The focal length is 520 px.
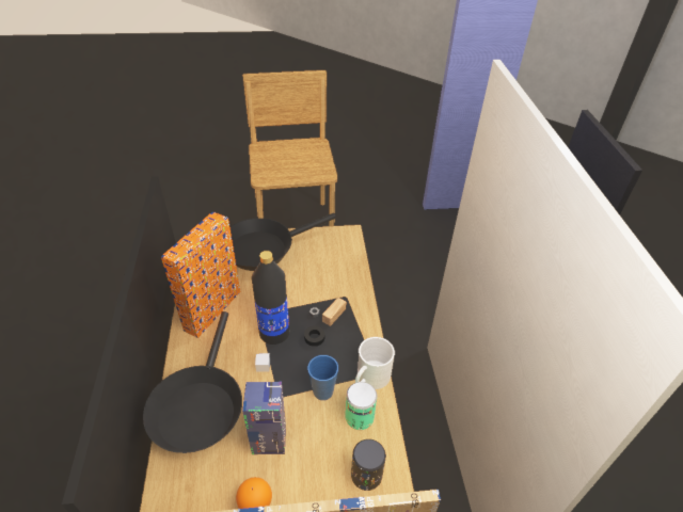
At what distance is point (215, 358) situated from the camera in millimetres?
1389

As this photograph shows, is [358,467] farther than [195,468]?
No

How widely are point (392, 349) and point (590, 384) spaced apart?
0.47m

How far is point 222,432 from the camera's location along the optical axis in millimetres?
1280

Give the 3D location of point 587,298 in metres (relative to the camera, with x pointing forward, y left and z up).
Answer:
(1.080, -0.512, -0.088)

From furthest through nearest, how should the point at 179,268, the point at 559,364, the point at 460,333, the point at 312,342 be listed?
the point at 460,333 → the point at 312,342 → the point at 179,268 → the point at 559,364

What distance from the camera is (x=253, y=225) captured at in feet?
5.96

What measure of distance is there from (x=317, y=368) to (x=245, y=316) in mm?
324

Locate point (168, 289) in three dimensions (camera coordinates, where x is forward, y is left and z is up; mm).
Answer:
(1704, 569, -110)

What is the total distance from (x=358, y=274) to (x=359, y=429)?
1.784 ft

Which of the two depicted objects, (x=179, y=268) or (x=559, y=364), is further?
(x=179, y=268)

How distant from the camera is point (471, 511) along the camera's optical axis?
75.80 inches

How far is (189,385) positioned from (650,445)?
1883 mm

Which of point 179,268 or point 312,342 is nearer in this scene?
point 179,268

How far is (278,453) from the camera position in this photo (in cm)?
124.5

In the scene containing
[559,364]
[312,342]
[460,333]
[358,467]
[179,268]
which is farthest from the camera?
[460,333]

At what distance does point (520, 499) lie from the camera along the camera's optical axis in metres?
1.48

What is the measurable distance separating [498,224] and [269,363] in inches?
30.32

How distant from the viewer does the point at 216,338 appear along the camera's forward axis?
1417 millimetres

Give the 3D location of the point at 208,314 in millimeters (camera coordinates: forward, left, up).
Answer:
(1495, 383, -167)

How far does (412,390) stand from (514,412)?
83.9 centimetres

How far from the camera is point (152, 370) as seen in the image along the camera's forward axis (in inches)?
57.86

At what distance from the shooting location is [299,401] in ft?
4.43
